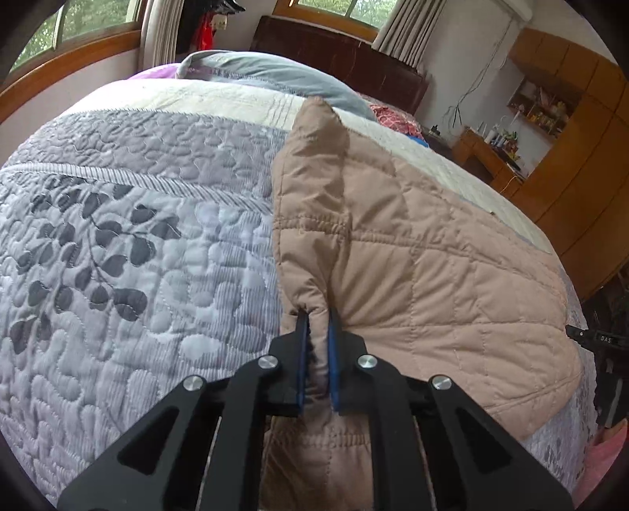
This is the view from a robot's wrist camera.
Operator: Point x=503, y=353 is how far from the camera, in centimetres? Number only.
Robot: 13.8
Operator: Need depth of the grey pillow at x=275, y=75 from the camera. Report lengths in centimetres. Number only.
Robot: 56.3
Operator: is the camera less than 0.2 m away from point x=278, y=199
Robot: Yes
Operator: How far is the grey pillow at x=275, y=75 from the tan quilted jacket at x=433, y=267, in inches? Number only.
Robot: 28.5
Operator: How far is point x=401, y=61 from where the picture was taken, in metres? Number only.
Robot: 1.656
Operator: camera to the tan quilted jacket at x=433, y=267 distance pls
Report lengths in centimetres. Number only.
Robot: 14.3
